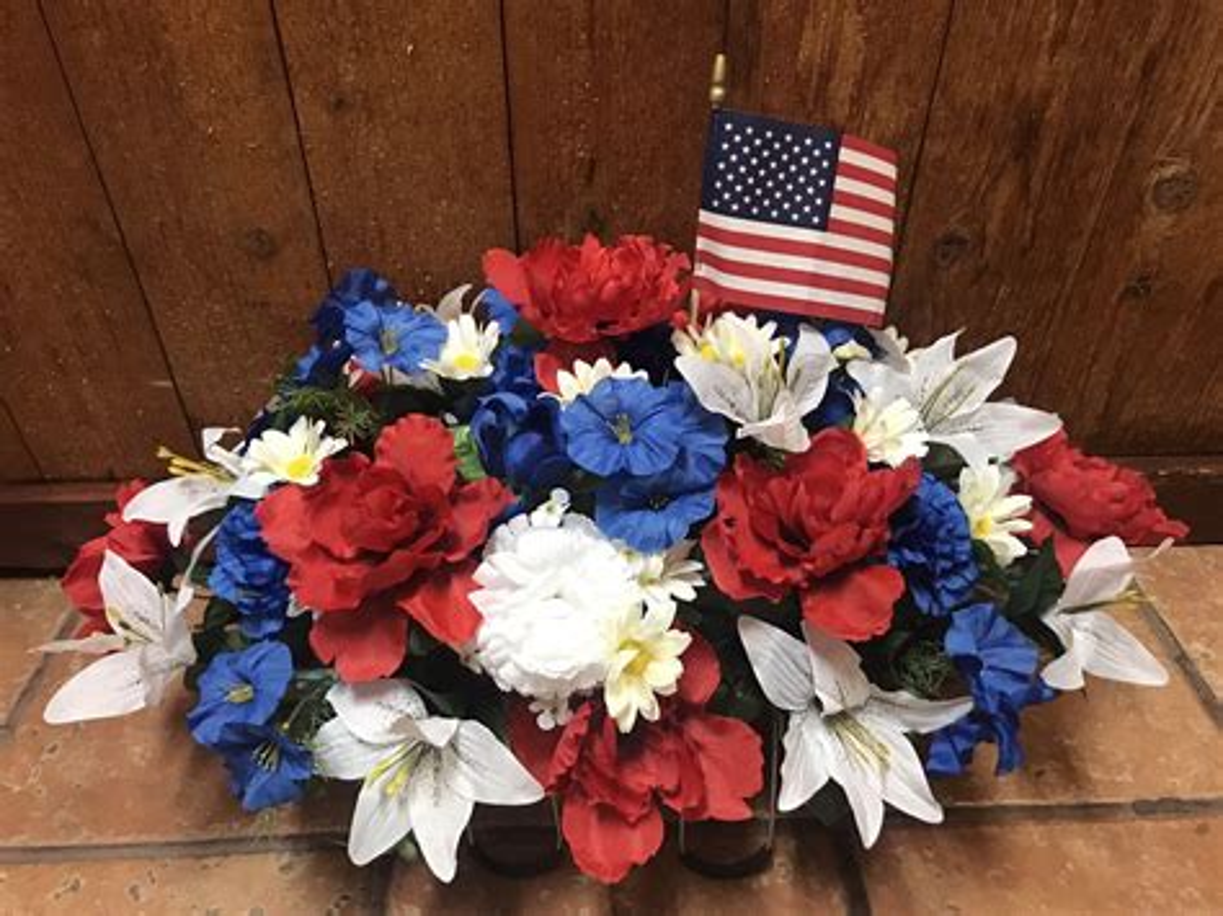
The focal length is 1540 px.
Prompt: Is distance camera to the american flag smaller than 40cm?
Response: No.

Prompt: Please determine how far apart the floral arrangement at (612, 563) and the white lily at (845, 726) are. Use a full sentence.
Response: Going straight from the floral arrangement at (612, 563) to the white lily at (845, 726) covers 15.4cm.

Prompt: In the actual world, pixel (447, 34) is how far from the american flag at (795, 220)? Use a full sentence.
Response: Pixel (447, 34) and the american flag at (795, 220) sit about 23.8cm from each other.

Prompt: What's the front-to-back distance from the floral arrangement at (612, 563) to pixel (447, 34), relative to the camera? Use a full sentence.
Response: The camera's distance to pixel (447, 34) is greater than its distance to the floral arrangement at (612, 563) by 11.8cm.

